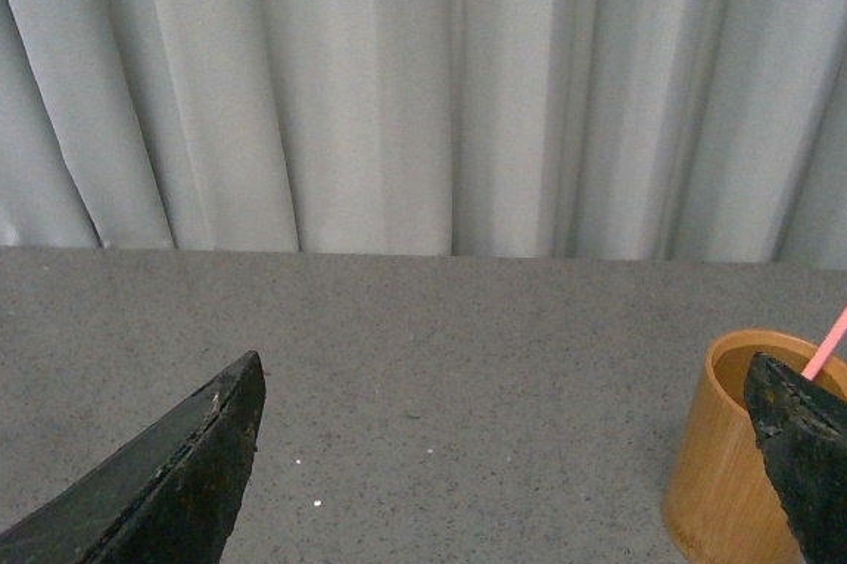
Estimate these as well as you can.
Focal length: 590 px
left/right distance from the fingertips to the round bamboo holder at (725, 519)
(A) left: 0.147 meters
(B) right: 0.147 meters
B
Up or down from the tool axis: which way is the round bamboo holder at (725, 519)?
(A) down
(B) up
A
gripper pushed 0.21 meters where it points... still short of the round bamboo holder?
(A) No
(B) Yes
A
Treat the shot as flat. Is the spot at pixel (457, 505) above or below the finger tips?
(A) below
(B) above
A
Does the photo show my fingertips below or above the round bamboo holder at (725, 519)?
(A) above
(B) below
A
